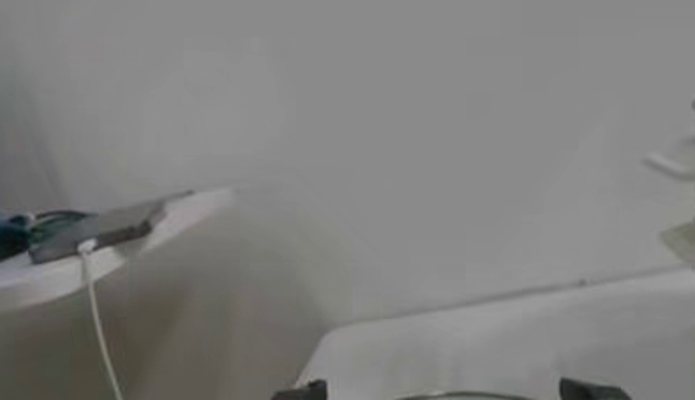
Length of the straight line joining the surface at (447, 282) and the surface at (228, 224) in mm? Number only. 290
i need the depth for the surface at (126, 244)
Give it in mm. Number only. 423
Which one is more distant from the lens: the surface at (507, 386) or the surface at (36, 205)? surface at (36, 205)
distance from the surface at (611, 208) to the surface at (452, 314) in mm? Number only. 230
